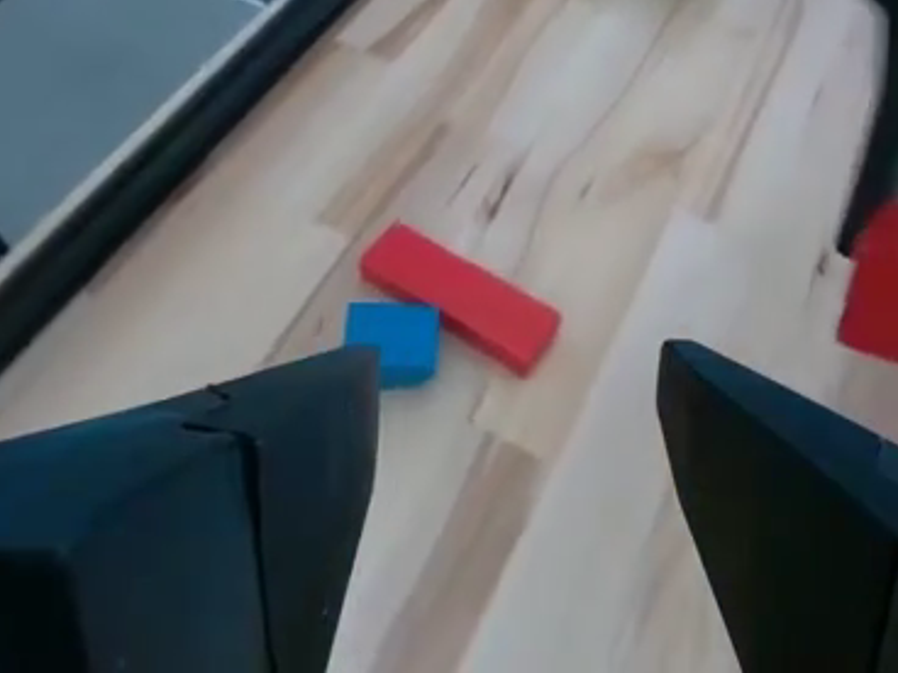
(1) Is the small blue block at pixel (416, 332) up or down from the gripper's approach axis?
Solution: Go down.
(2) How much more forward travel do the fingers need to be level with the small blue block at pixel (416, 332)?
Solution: The small blue block at pixel (416, 332): 20.3 cm.
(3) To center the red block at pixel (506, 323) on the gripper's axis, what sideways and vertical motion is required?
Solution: It's 1.5 cm right and 9.4 cm down.
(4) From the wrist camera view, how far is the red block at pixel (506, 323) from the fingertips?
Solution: 23.4 cm, roughly.
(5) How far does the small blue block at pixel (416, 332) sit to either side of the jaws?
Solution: Probably 2.4 cm left.
